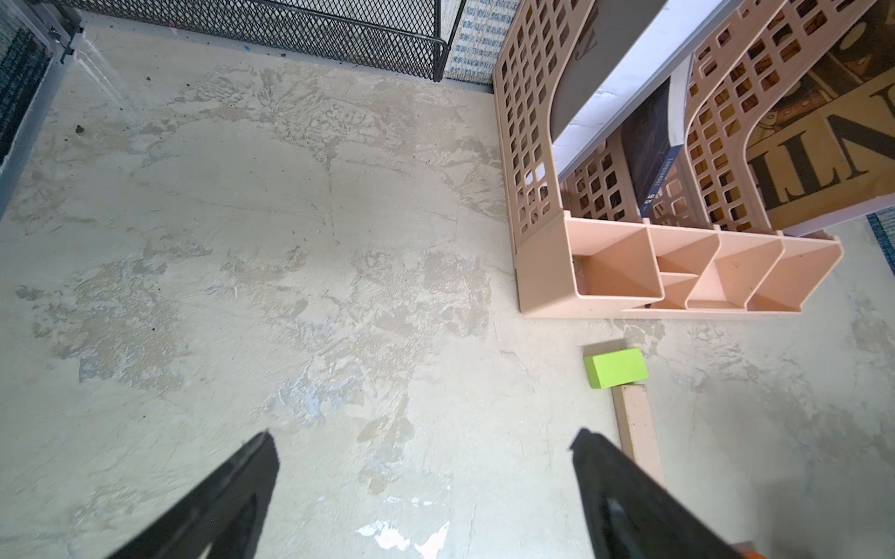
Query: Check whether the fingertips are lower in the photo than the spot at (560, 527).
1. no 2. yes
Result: 1. no
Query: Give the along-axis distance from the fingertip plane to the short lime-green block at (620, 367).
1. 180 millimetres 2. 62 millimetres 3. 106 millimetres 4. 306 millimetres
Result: 1. 180 millimetres
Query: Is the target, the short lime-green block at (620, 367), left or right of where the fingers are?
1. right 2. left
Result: 1. right
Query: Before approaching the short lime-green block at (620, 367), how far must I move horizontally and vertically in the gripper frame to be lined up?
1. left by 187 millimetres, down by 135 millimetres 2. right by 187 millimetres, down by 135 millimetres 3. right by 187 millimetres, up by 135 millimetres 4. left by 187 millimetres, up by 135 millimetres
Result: 2. right by 187 millimetres, down by 135 millimetres
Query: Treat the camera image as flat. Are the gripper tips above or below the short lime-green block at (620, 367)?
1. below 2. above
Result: 1. below
